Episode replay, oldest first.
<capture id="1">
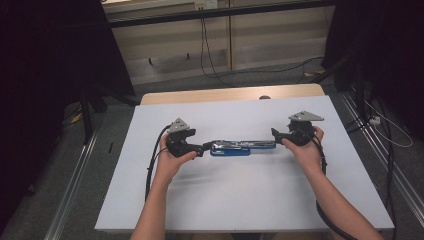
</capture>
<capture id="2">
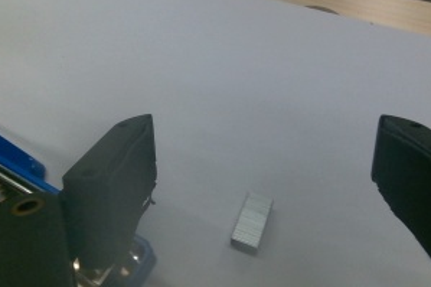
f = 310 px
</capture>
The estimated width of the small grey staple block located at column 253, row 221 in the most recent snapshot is 1.2 cm.
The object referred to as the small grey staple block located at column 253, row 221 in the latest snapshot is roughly 2.6 cm long.
